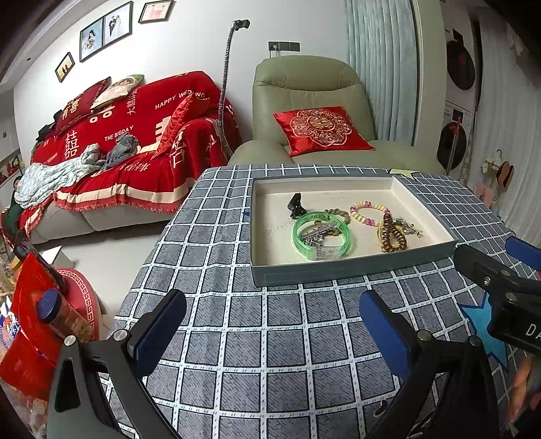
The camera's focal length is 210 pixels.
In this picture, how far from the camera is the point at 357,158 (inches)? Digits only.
30
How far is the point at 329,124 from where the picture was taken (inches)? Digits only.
36
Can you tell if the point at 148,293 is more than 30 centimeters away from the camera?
No.
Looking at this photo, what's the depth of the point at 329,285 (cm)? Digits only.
22
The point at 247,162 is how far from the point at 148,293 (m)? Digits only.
0.59
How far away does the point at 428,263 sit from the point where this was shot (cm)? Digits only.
23
